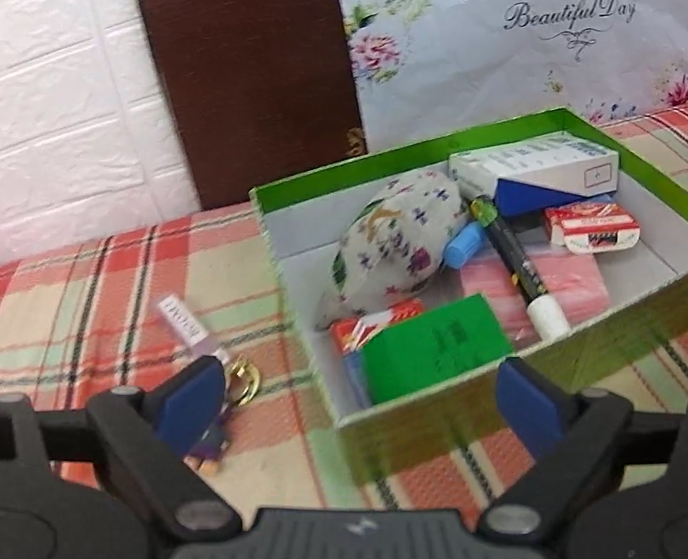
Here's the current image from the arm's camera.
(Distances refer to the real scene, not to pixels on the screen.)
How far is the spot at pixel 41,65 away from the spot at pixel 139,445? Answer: That's roughly 45.0 cm.
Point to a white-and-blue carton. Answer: 540,166
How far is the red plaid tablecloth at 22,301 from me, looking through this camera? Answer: That's 42.1 cm.
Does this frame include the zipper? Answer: nope
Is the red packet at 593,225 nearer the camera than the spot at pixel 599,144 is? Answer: yep
